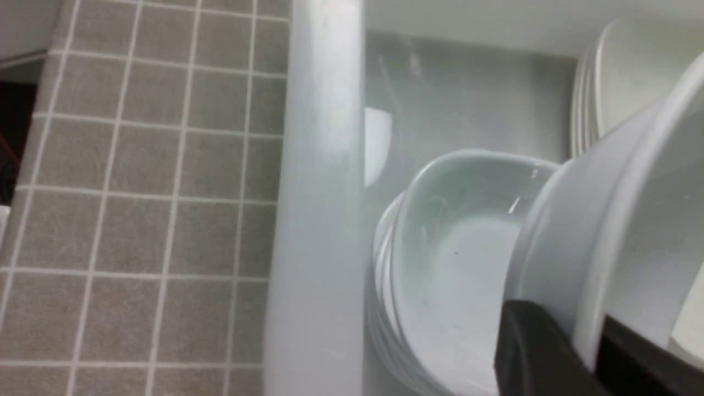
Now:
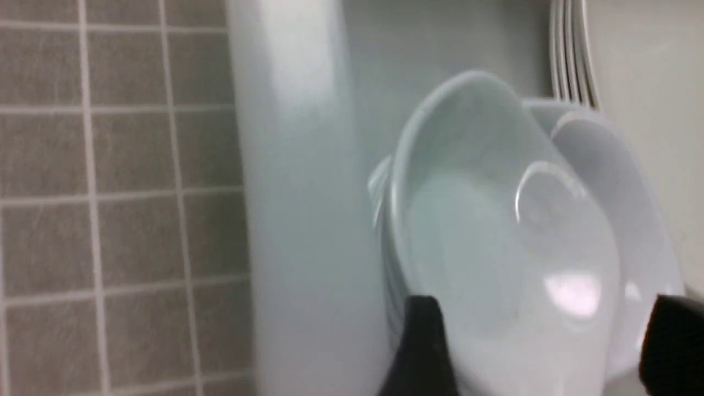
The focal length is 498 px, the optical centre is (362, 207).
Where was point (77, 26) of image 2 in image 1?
[187, 65]
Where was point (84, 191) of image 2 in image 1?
[170, 192]
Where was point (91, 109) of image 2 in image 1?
[187, 129]
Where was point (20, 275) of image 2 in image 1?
[109, 251]
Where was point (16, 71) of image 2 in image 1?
[136, 94]
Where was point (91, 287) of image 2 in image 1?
[159, 271]
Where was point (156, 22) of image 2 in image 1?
[245, 67]
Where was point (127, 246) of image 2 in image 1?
[193, 241]
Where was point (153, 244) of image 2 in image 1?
[213, 242]
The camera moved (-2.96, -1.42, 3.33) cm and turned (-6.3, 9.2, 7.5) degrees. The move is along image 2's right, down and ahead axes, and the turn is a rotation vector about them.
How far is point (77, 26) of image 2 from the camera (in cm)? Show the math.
Same point in image 1: (187, 65)
Lens distortion: small
Without the rotation = (187, 65) rotated by (6.3, -9.2, -7.5) degrees = (59, 23)
Shift in x = 59 - 77 = -18 px
Pixels from centre = 59 - 362 = -303 px
Depth = (focal length * move right - pixels from centre * move ahead) / shift = (498 * (-2.96) - (-303) * 3.33) / (-18) = (-1474.08 - (-1008.99)) / (-18) = -465.09 / (-18) = 25.8 cm
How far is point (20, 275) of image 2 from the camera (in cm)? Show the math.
Same point in image 1: (109, 251)
Lens distortion: small
Without the rotation = (109, 251) rotated by (6.3, -9.2, -7.5) degrees = (7, 239)
Shift in y = 239 - 275 = -36 px
Pixels from centre = 239 - 207 = 32 px
Depth = (focal length * move down - pixels from centre * move ahead) / shift = (498 * (-1.42) - 32 * 3.33) / (-36) = (-707.16 - 106.56) / (-36) = -813.72 / (-36) = 22.6 cm
